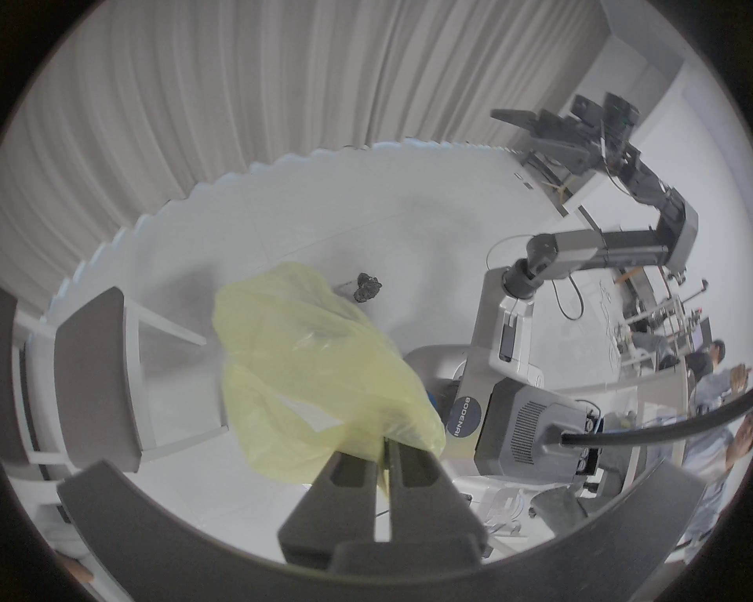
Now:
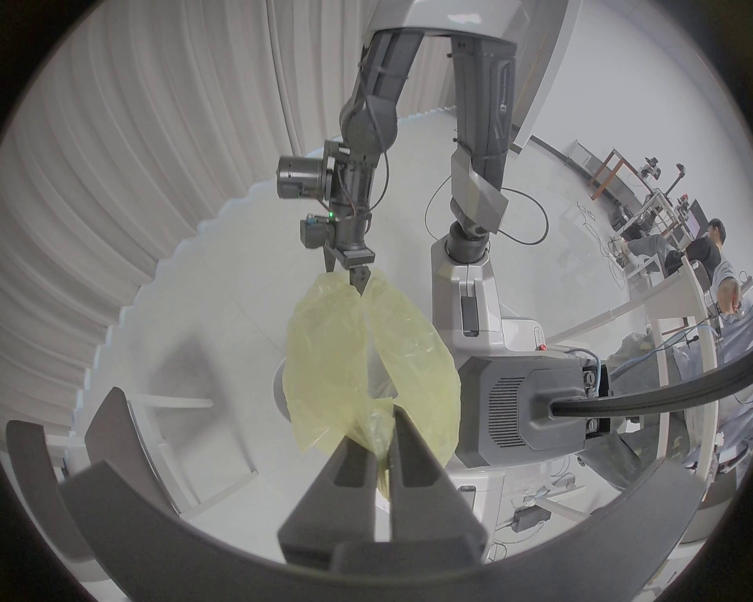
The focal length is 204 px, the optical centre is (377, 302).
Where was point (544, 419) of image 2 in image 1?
[554, 445]
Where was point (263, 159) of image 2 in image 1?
[337, 129]
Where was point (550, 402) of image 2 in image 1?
[561, 432]
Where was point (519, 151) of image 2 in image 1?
[565, 214]
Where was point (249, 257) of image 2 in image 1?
[294, 214]
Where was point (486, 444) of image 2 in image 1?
[506, 454]
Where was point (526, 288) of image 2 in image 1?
[532, 340]
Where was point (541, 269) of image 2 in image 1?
[550, 329]
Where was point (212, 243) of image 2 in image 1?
[260, 187]
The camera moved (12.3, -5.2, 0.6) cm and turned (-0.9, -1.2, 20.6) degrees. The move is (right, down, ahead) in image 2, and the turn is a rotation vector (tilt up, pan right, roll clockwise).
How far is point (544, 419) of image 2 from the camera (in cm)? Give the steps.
In image 1: (554, 445)
Lens distortion: too large to triangulate
Depth by eye ≈ 21.5 cm
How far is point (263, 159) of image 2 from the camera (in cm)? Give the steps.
In image 1: (337, 129)
Lens distortion: too large to triangulate
Depth by eye ≈ 106.3 cm
